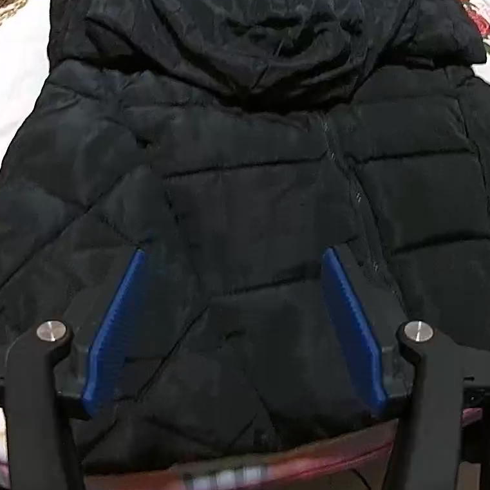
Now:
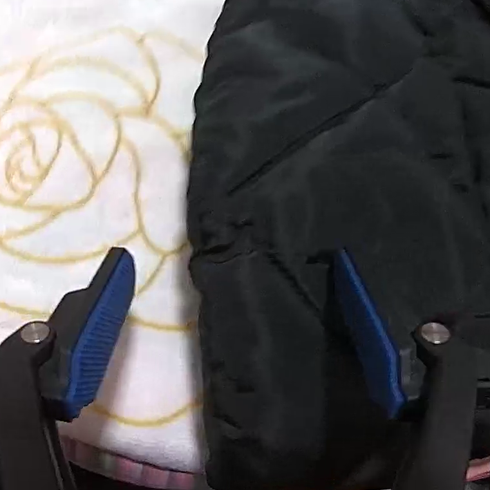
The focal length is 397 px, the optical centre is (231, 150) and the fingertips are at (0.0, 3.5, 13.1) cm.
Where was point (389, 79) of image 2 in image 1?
[94, 199]
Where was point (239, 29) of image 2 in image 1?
[5, 185]
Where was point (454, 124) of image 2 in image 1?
[159, 215]
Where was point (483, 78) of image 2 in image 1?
[197, 165]
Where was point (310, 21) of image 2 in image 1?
[45, 170]
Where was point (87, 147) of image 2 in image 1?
out of view
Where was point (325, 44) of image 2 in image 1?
[52, 185]
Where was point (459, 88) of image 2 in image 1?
[166, 183]
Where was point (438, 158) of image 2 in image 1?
[139, 245]
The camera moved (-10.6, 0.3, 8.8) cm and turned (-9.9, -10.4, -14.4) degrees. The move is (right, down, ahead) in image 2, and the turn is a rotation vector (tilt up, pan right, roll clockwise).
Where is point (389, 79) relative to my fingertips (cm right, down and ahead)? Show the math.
In image 1: (94, 199)
Lens distortion: too large to triangulate
Depth ≈ 15.5 cm
Right of the camera ≈ 6.6 cm
Down from the camera ≈ -3.0 cm
Offset = (right, down, depth) - fingertips = (6.6, -3.0, 15.5) - (0.0, 3.5, 13.1) = (6.6, -6.5, 2.4) cm
If I closed now, would that point be between the fingertips? no
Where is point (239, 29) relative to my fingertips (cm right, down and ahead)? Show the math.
In image 1: (5, 185)
Lens distortion: too large to triangulate
Depth ≈ 15.7 cm
Right of the camera = (x - centre x) * depth / focal length = (239 - 231) * 15.7 / 397 = 0.3 cm
Down from the camera = (y - centre y) * depth / focal length = (29 - 150) * 15.7 / 397 = -4.8 cm
Offset = (right, down, depth) - fingertips = (0.3, -4.8, 15.7) - (0.0, 3.5, 13.1) = (0.3, -8.3, 2.6) cm
If I closed now, would that point be between the fingertips? no
